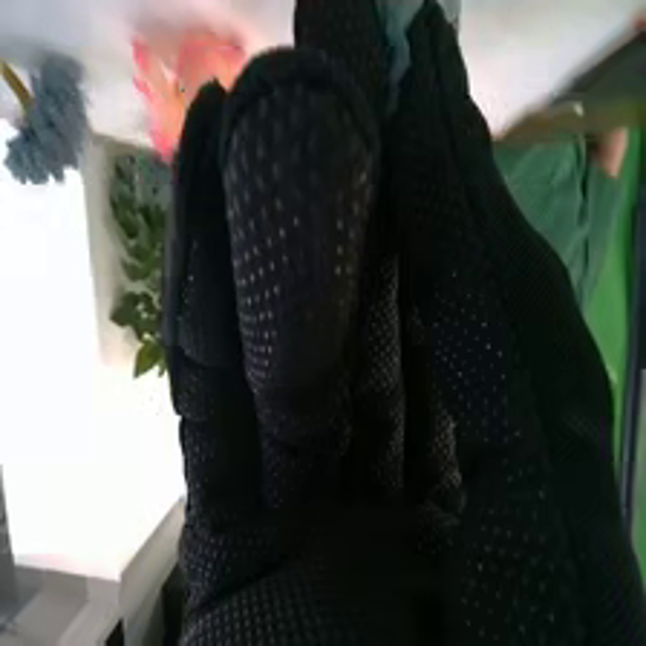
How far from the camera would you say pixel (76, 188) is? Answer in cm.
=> 209.6 cm
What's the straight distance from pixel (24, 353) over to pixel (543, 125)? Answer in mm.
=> 2979 mm
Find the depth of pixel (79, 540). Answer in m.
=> 2.390 m
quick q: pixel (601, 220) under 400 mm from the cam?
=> no
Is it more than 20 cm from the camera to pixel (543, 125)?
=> yes
